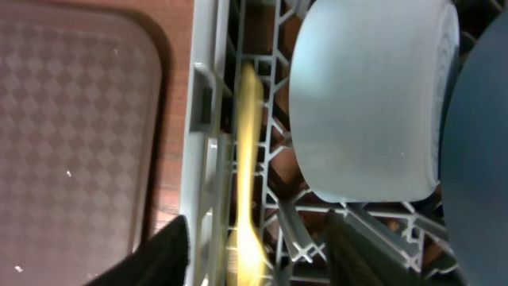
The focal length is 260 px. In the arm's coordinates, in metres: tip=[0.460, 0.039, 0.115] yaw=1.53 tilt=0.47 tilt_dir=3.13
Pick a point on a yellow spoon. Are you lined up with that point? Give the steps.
Yellow spoon: pixel (248, 262)
Where the gripper would land: (253, 192)
Gap right in the picture: about -0.004 m
Gap up in the picture: about -0.054 m
Picture right, in the arm's axes = (cos(yaw), sin(yaw)) = (cos(1.53), sin(1.53)) = (0.041, 0.999)
Picture up, in the arm's axes = (-sin(yaw), cos(yaw)) = (-0.999, 0.041)
Move = gap right * picture right + gap up * picture up = -0.004 * (0.041, 0.999) + (-0.054) * (-0.999, 0.041) = (0.054, -0.006) m
Goal = tip + move = (0.460, 0.039) + (0.054, -0.006) = (0.514, 0.033) m
Distance to move = sqrt(0.054^2 + (-0.006)^2) = 0.054 m
Lined up (within 0.02 m)? 0.054 >= 0.02, so no
